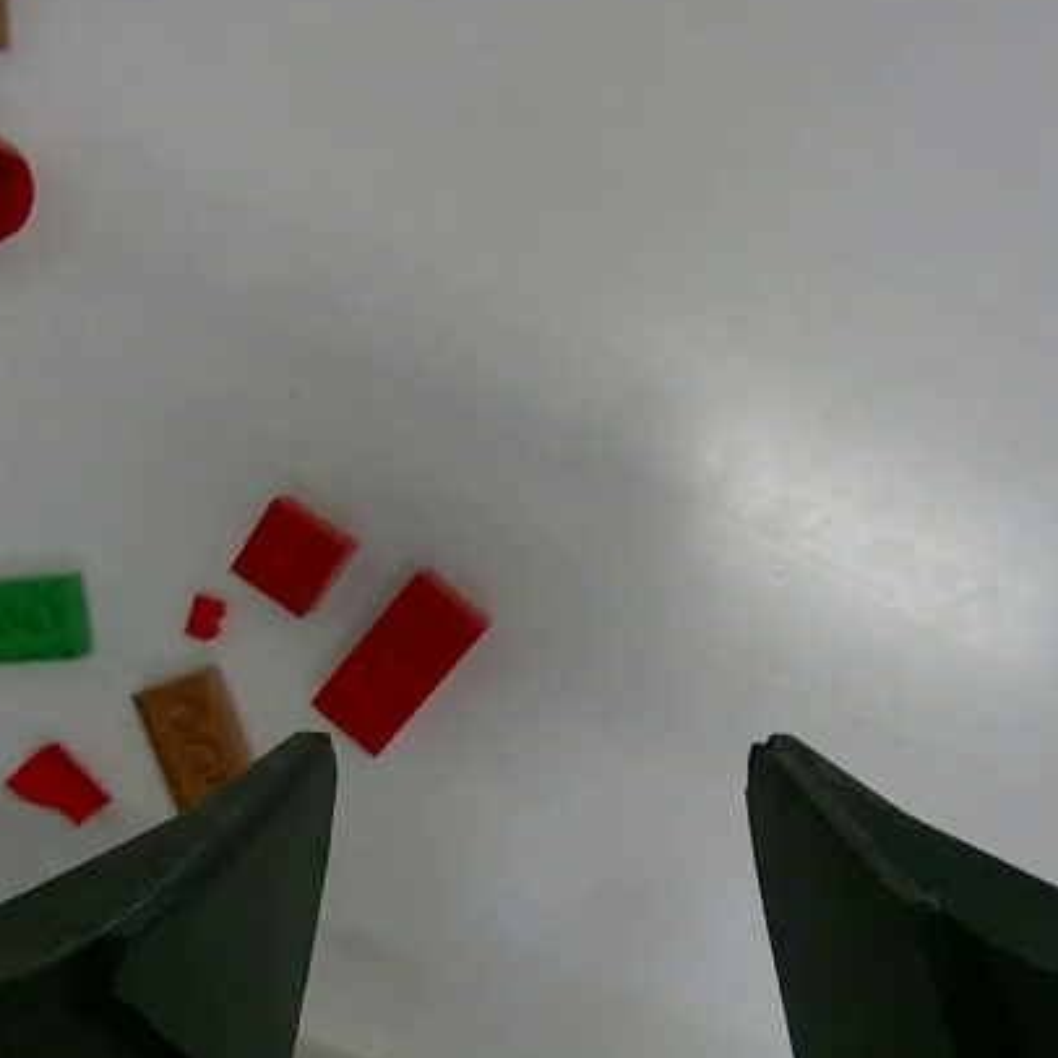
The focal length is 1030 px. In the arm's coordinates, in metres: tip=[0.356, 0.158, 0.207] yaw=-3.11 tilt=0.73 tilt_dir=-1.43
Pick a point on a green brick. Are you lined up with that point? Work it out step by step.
Green brick: at (9, 618)
Spot straight below the gripper: (608, 577)
Gap right in the image ≈ -0.223 m
Gap up in the image ≈ -0.015 m
Image right, in the arm's axes = (cos(yaw), sin(yaw)) = (cos(-3.11), sin(-3.11)) = (-1.000, -0.032)
Image up, in the arm's axes = (-sin(yaw), cos(yaw)) = (0.032, -1.000)
Move = gap right · image right + gap up · image up = -0.223 · (-1.000, -0.032) + (-0.015) · (0.032, -1.000) = (0.223, 0.022) m
New position = tip + move = (0.356, 0.158) + (0.223, 0.022) = (0.579, 0.180) m
Length of the move = √(0.223² + 0.022²) = 0.224 m
Lined up (within 0.02 m)? 0.224 ≥ 0.02, so no
